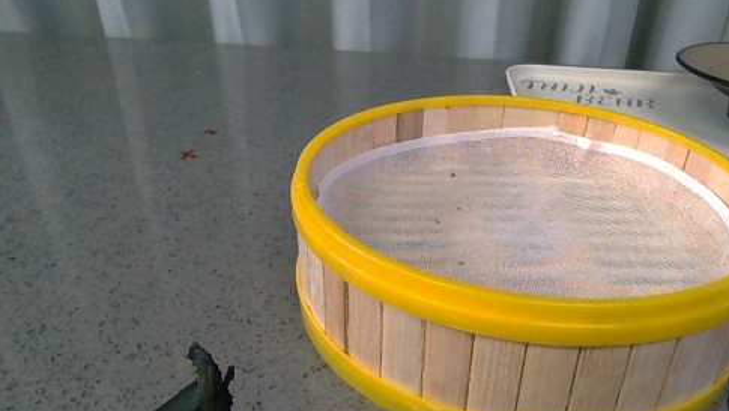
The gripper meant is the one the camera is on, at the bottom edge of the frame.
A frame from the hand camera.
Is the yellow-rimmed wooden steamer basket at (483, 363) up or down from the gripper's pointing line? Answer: It's down in the gripper's frame.
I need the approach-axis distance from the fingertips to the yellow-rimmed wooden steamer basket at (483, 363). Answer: 3.3 inches ahead.
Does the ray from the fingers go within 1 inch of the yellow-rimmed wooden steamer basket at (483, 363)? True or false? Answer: false
